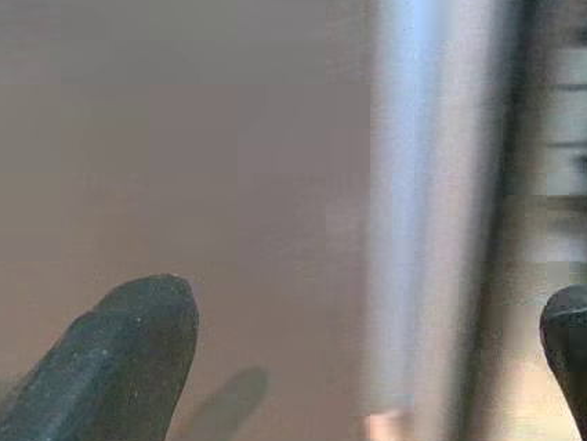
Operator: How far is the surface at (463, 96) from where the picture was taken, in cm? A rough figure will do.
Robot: 20 cm from the camera.
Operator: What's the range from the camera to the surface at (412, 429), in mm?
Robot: Around 289 mm.
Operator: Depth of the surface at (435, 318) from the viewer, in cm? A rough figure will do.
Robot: About 26 cm from the camera.
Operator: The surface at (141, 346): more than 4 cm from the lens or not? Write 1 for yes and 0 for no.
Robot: 1
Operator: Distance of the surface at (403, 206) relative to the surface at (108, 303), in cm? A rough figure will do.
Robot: 16 cm or so.
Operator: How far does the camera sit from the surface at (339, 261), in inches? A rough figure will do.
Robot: Maybe 9 in.
